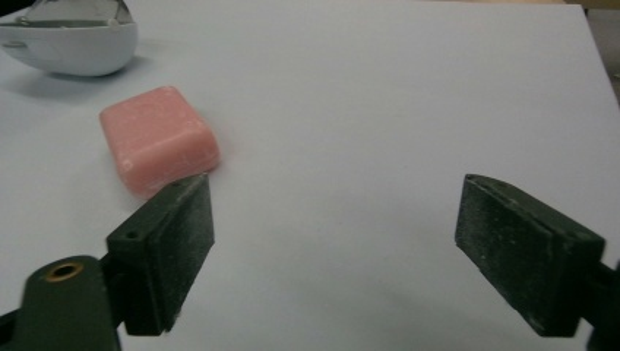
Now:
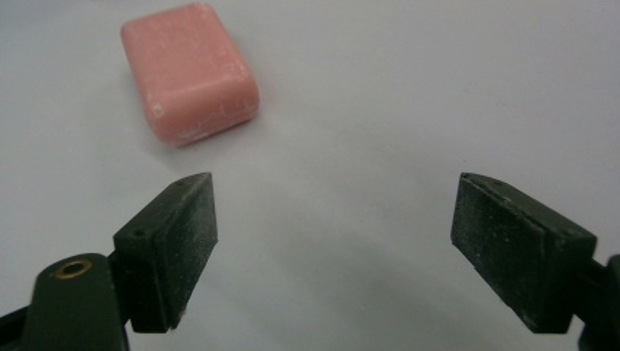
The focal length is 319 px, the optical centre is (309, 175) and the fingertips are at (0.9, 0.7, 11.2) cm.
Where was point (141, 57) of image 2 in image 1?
[114, 129]
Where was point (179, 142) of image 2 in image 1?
[149, 193]
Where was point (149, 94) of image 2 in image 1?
[120, 153]
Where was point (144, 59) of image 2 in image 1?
[117, 130]
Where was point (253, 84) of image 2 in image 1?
[210, 134]
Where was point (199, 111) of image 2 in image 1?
[164, 162]
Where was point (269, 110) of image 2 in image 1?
[231, 160]
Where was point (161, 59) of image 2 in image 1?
[131, 127]
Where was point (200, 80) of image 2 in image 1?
[164, 137]
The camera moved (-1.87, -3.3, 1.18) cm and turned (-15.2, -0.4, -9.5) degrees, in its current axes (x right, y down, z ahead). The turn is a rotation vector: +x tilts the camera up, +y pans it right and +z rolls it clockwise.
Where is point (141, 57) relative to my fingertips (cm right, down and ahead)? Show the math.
Same point in image 1: (114, 129)
Lens distortion: small
Corrected for the turn = (114, 129) rotated by (15.2, 0.4, 9.5) degrees = (118, 2)
Parallax in y = 2 - 57 = -55 px
Pixels from centre = 2 - 175 = -173 px
Depth = (focal length · move down - pixels from centre · move ahead) / parallax = (319 · (-3.3) - (-173) · 1.18) / (-55) = (-1052.7 - (-204.14)) / (-55) = -848.56 / (-55) = 15.4 cm
Right of the camera = (x - centre x) · depth / focal length = (141 - 309) · 15.4 / 319 = -8.1 cm
Down from the camera = (y - centre y) · depth / focal length = (57 - 175) · 15.4 / 319 = -5.7 cm
From the fingertips = (right, down, depth) - fingertips = (-8.1, -5.7, 15.4) - (0.9, 0.7, 11.2) = (-9.0, -6.4, 4.2) cm
Would closing now pinch that exact spot? no
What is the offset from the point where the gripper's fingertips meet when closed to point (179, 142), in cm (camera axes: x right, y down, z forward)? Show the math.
Same point in image 1: (149, 193)
Lens distortion: small
Corrected for the turn = (149, 193) rotated by (15.2, 0.4, 9.5) degrees = (153, 80)
Parallax in y = 80 - 142 = -62 px
Pixels from centre = 80 - 175 = -95 px
Depth = (focal length · move down - pixels from centre · move ahead) / parallax = (319 · (-3.3) - (-95) · 1.18) / (-62) = (-1052.7 - (-112.1)) / (-62) = -940.6 / (-62) = 15.2 cm
Right of the camera = (x - centre x) · depth / focal length = (179 - 309) · 15.2 / 319 = -6.2 cm
Down from the camera = (y - centre y) · depth / focal length = (142 - 175) · 15.2 / 319 = -1.6 cm
From the fingertips = (right, down, depth) - fingertips = (-6.2, -1.6, 15.2) - (0.9, 0.7, 11.2) = (-7.1, -2.3, 4.0) cm
Would closing now pinch that exact spot? no
